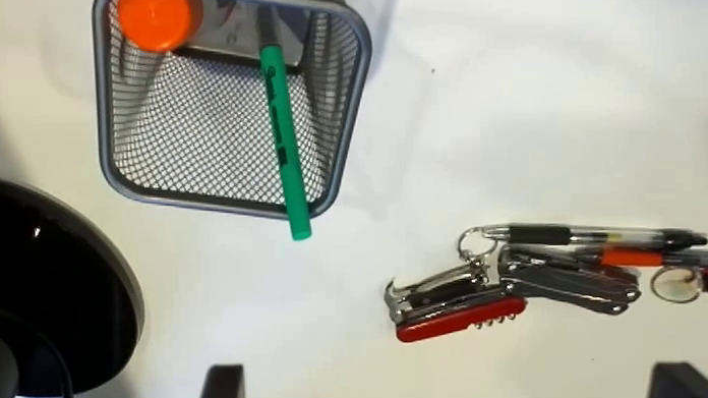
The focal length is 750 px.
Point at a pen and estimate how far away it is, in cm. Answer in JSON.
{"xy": [542, 234], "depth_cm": 45.8}
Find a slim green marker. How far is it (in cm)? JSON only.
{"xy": [272, 53], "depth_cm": 33.2}
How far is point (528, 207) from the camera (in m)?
0.45
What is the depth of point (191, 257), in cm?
48.8
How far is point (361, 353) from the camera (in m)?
0.56
